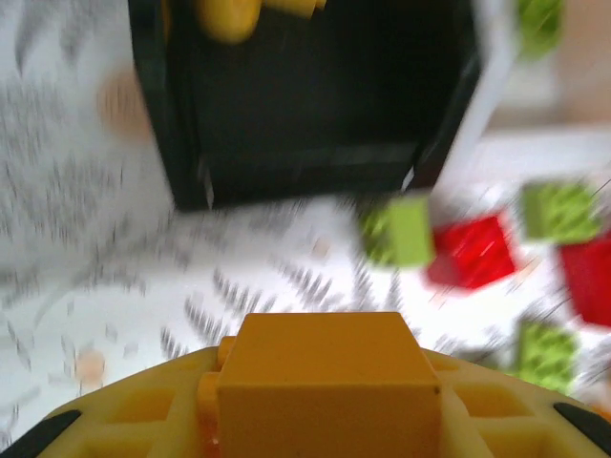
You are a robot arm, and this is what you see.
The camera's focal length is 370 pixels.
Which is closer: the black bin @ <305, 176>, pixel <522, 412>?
pixel <522, 412>

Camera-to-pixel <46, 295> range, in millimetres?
172 millimetres

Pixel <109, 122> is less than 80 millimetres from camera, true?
no

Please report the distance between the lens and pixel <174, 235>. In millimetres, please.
184 millimetres

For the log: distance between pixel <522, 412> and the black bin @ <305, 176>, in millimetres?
120 millimetres

